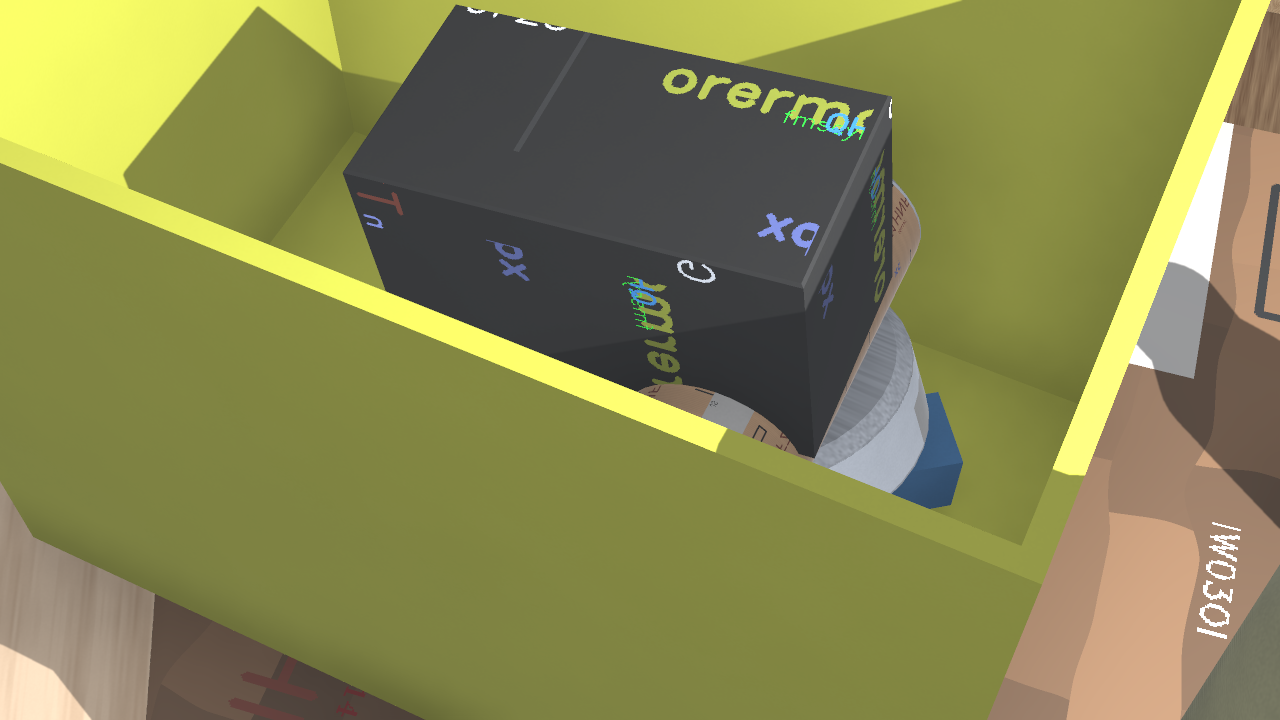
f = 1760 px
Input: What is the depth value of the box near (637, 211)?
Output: About 435 mm
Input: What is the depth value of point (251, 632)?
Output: About 548 mm
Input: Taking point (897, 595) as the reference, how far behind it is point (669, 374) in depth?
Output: About 123 mm
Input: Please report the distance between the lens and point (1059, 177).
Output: About 519 mm
